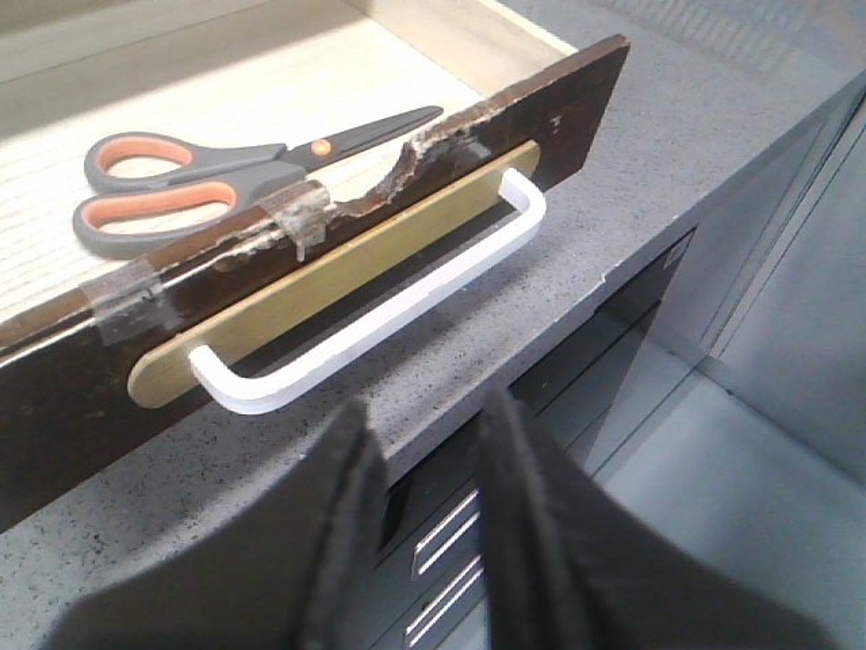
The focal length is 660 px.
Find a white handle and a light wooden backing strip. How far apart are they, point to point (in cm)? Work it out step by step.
White handle: at (245, 396), depth ≈ 21.1 cm
Light wooden backing strip: at (253, 321), depth ≈ 23.1 cm
Difference across the image ≈ 2.3 cm
Depth difference = 23.1 - 21.1 = 2.0 cm
Total distance = sqrt(difference across the image^2 + depth difference^2) = sqrt(2.3^2 + 2.0^2) = 3.0 cm
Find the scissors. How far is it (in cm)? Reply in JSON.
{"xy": [230, 176], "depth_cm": 30.9}
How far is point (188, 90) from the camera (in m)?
0.361
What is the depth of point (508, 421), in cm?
11.0
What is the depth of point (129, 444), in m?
0.233
